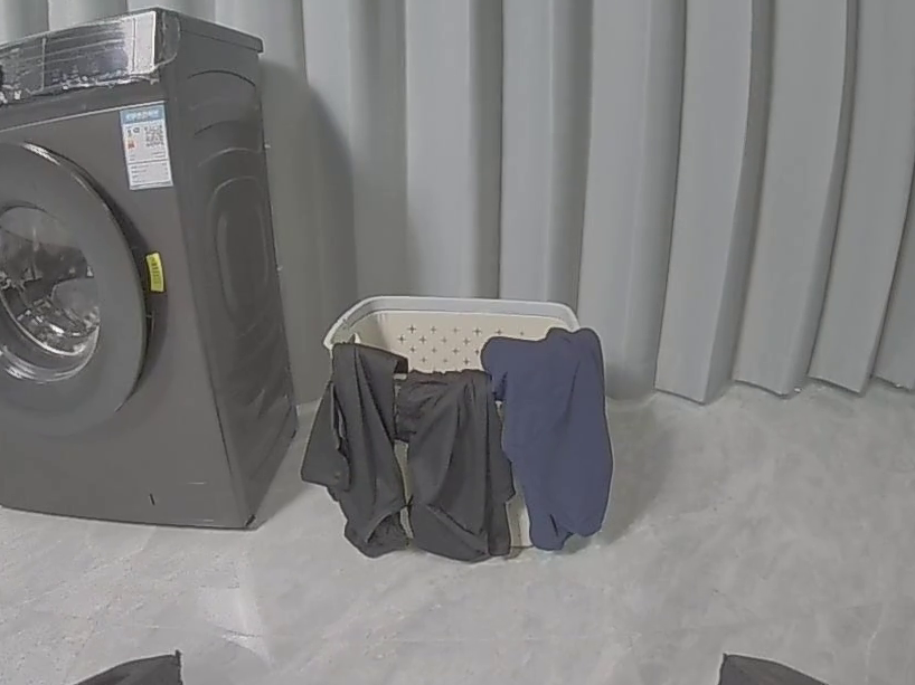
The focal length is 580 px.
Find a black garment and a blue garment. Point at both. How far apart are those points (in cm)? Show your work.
Black garment: pixel (447, 421), depth ≈ 81.7 cm
Blue garment: pixel (552, 386), depth ≈ 78.9 cm
Offset in the image plane ≈ 15.1 cm
Depth offset = 81.7 − 78.9 = 2.8 cm
Distance = √(offset in the image plane² + depth offset²) = √(15.1² + 2.8²) = 15.4 cm
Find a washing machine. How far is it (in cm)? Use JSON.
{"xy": [82, 201], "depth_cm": 70.6}
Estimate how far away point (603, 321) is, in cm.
130.1
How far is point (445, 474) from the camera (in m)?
0.83
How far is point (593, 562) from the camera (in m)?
0.91
